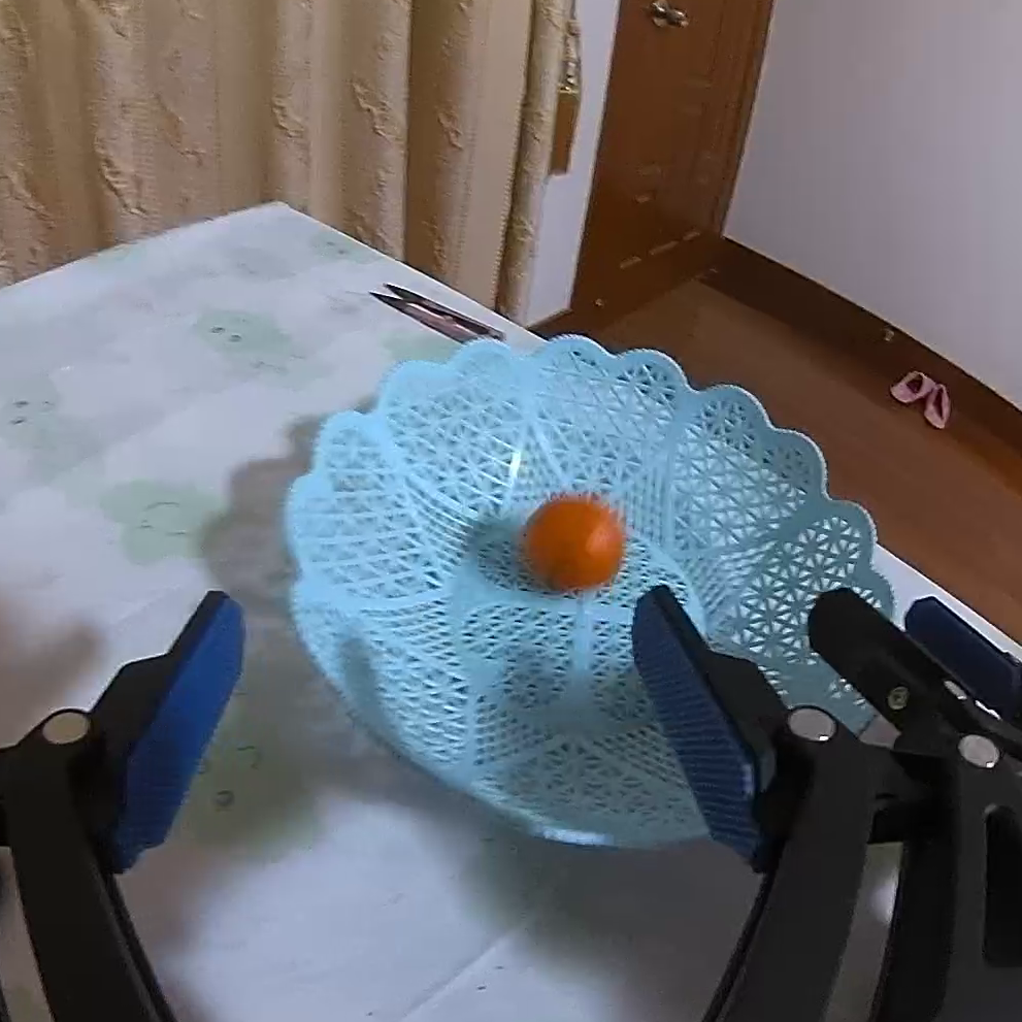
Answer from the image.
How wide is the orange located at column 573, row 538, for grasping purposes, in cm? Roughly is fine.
The orange located at column 573, row 538: about 4cm.
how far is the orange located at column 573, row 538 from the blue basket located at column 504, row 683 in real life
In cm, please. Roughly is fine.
The distance is about 6cm.
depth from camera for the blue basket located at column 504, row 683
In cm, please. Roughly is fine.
The blue basket located at column 504, row 683 sits about 21cm away.
